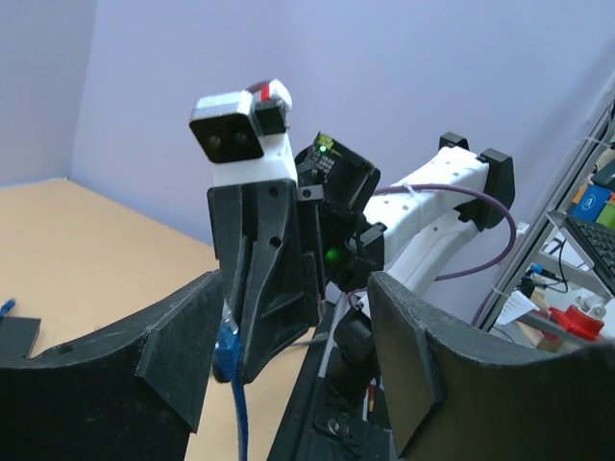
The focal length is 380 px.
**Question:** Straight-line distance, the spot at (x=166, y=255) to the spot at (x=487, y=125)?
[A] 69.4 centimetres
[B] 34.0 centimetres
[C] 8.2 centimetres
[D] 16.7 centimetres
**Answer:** [A] 69.4 centimetres

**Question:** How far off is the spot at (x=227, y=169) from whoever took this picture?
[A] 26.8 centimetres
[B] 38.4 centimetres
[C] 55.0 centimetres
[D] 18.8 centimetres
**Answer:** [A] 26.8 centimetres

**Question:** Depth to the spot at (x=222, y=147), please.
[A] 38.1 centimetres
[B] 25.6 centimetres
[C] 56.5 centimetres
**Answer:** [B] 25.6 centimetres

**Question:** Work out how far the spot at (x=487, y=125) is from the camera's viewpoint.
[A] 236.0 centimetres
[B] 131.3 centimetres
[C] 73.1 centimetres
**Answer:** [C] 73.1 centimetres

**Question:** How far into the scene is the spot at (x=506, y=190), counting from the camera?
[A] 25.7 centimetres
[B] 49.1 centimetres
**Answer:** [B] 49.1 centimetres

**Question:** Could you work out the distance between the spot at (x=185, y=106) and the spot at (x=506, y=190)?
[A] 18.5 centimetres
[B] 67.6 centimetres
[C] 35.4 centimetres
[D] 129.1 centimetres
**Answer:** [B] 67.6 centimetres

